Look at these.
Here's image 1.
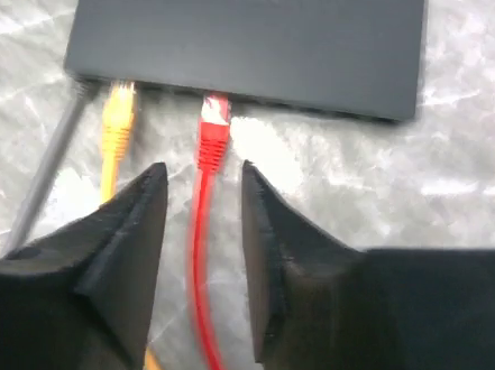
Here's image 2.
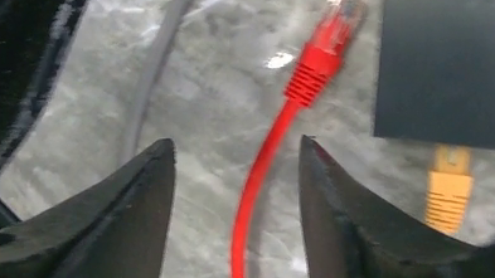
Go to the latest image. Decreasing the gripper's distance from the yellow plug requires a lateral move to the right.
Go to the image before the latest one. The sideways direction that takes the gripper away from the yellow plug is right.
